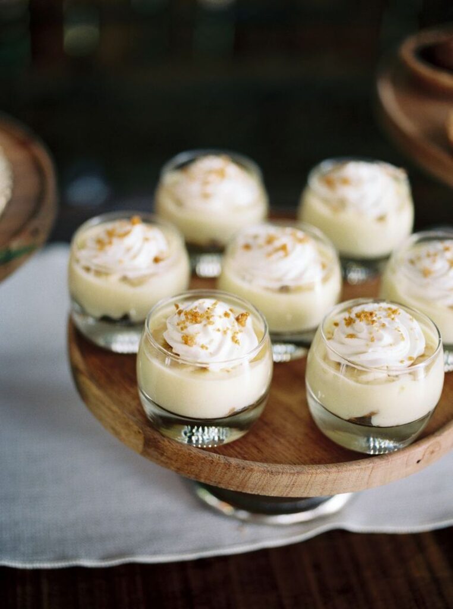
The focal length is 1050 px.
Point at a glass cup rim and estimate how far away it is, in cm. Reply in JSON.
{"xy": [205, 295], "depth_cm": 54.4}
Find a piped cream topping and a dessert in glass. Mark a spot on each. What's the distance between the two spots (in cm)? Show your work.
Piped cream topping: at (214, 184), depth ≈ 65.1 cm
Dessert in glass: at (204, 366), depth ≈ 49.7 cm
Difference across the image ≈ 10.4 cm
Depth difference = 65.1 − 49.7 = 15.4 cm
Distance = √(difference across the image² + depth difference²) = √(10.4² + 15.4²) = 18.6 cm
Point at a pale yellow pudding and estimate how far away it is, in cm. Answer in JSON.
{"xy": [376, 363], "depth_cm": 50.0}
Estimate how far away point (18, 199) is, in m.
0.639
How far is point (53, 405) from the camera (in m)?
0.645
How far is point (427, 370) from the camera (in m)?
0.504
